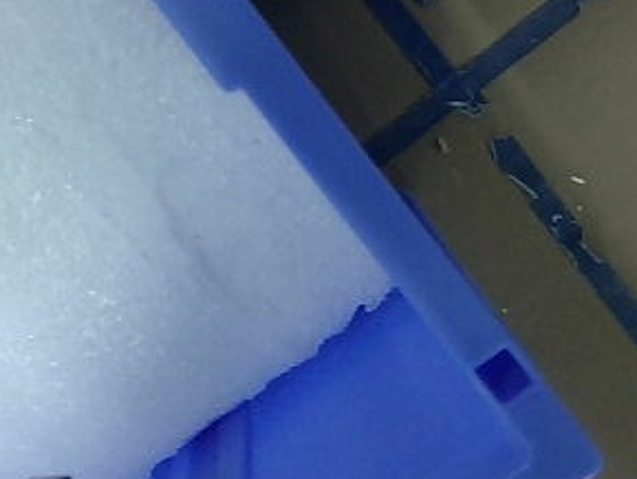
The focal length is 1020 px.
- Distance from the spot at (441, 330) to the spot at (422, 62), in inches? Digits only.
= 5.8
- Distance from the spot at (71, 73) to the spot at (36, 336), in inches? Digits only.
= 3.2
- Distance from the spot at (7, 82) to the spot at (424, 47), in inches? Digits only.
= 5.3
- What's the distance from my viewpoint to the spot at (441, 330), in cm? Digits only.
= 21.2
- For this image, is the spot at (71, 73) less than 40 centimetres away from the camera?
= yes
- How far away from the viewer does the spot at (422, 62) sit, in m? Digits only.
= 0.336
